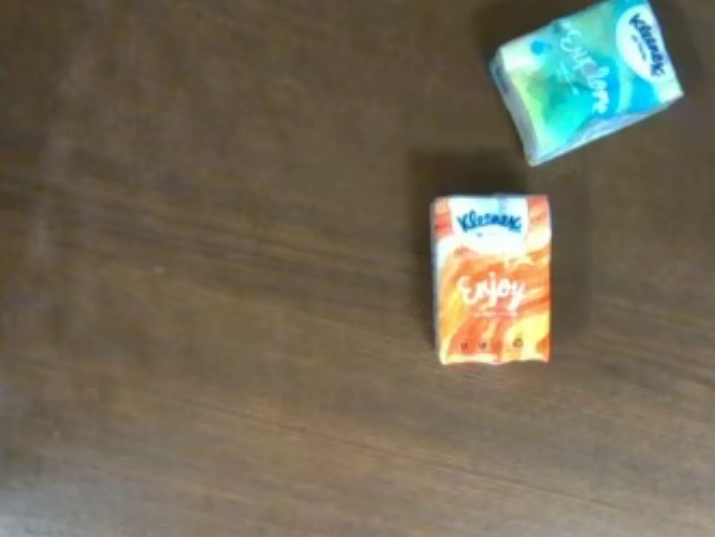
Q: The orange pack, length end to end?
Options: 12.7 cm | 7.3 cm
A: 7.3 cm
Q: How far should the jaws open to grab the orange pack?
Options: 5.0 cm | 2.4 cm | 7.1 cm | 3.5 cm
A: 5.0 cm
